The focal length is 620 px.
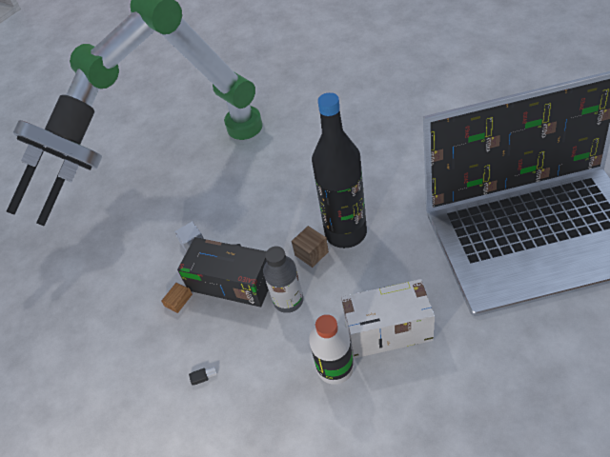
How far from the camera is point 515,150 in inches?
40.37

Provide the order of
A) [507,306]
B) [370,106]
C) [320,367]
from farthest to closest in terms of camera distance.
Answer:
[370,106] > [507,306] > [320,367]

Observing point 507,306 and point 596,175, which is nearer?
point 507,306

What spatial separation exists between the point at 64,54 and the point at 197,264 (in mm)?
869

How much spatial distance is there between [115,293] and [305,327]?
34.8 centimetres

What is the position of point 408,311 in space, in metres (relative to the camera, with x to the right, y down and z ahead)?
(0.150, 0.121, 0.894)

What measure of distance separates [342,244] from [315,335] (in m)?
0.251

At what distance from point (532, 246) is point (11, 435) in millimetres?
871

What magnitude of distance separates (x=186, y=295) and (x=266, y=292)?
0.136 m

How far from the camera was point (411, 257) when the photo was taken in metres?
1.044

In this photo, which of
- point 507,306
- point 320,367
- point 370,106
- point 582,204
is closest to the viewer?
point 320,367

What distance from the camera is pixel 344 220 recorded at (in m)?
1.014

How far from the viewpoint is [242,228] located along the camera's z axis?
1.132 meters

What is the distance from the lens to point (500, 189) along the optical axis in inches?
42.49

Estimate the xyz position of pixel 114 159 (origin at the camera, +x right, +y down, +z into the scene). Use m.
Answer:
(-0.400, -0.145, 1.297)

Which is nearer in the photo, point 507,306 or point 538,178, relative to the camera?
point 507,306

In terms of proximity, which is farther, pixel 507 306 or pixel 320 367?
pixel 507 306

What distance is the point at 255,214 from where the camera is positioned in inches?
45.26

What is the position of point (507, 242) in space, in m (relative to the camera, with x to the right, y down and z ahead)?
(0.336, 0.023, 1.022)

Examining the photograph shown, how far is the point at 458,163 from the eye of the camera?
1021 mm

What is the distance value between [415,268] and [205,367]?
37.7cm

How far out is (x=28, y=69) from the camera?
1.549 meters

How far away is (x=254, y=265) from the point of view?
99.5 cm
